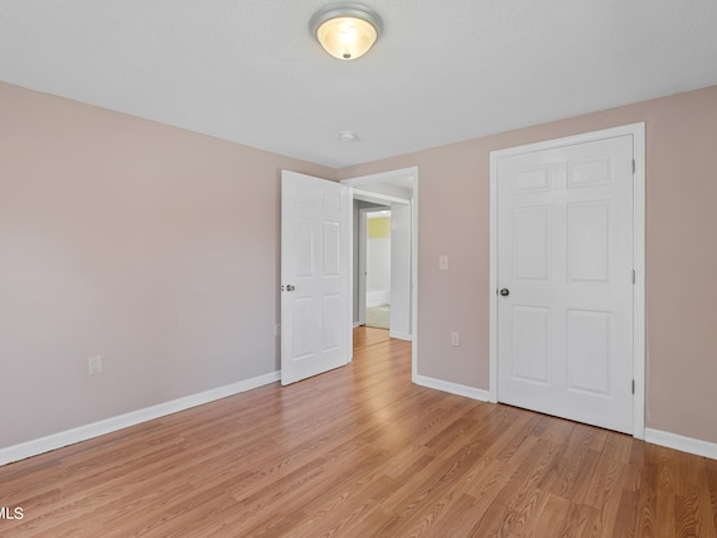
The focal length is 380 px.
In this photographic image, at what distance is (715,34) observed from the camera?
5.79 ft

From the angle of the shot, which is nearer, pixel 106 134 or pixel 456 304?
pixel 106 134

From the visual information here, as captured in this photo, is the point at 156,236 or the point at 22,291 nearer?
the point at 22,291

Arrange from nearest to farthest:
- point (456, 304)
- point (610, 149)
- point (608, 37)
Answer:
1. point (608, 37)
2. point (610, 149)
3. point (456, 304)

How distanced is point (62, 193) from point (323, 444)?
7.70 feet

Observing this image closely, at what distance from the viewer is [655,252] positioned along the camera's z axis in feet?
8.07

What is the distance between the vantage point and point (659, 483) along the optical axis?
203 cm

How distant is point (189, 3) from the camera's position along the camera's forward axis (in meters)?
1.57

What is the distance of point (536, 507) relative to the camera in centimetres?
186

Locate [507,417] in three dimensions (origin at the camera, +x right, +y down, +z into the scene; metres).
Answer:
(1.14, 1.14, 2.90)

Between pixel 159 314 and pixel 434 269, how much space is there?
7.70 ft

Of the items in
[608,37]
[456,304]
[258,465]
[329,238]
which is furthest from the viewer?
[329,238]

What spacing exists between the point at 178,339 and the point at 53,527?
57.2 inches

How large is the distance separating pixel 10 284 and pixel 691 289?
4152mm

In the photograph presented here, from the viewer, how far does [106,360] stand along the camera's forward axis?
8.72 feet

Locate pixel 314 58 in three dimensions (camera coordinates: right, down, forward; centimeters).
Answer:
(-23, -111, 199)

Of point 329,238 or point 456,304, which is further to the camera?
point 329,238

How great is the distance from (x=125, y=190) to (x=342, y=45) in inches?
76.9

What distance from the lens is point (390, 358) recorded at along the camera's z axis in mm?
4588

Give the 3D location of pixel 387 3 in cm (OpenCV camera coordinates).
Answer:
(12, -110, 157)

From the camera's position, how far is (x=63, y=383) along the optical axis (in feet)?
8.12

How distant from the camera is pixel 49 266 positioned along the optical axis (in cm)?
242

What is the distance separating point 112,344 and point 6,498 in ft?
3.22
